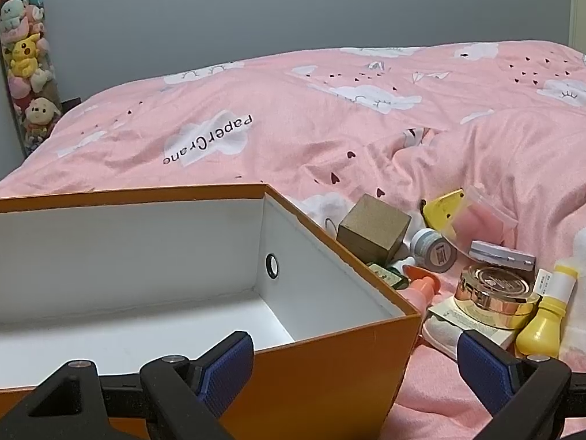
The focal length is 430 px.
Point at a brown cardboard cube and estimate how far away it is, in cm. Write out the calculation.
Position in the image: (373, 229)
Edge pixels: (345, 216), (399, 246)
Size in the image = √((399 - 345)² + (246 - 216)²) = 62 px
True size ≈ 6.2 cm
Distance = focal length · true size / size in the image = 430 · 6.2 / 62 = 43.0 cm
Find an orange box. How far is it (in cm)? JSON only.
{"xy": [21, 286], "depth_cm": 28.2}
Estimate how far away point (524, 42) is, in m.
1.143
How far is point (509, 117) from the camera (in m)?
0.510
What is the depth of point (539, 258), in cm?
36.8
